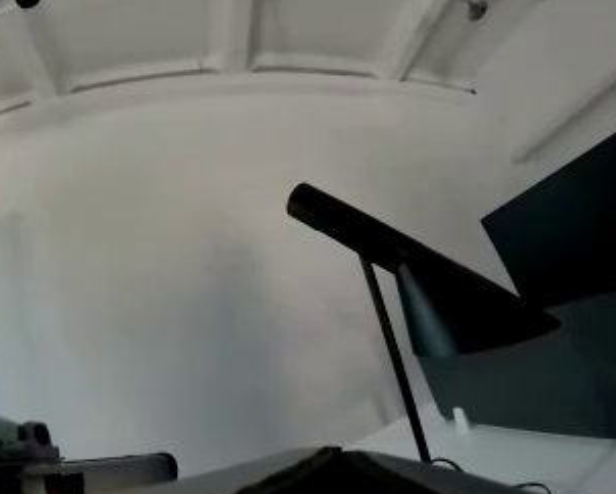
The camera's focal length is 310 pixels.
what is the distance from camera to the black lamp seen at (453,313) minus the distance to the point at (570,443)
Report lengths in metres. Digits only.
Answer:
-0.10
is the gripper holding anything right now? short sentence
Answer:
No, nothing can be seen held in the gripper.
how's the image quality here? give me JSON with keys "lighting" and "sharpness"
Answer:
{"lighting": "dim", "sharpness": "a bit soft"}
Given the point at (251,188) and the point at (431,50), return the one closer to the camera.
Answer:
point at (251,188)
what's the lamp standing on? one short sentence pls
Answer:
It looks to be standing on a white surface.
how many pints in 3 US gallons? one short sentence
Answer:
There are 24 US pints in 3 US gallons.
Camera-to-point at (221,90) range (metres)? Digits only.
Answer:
2.42
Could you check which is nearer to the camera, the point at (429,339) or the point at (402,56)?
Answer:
point at (429,339)
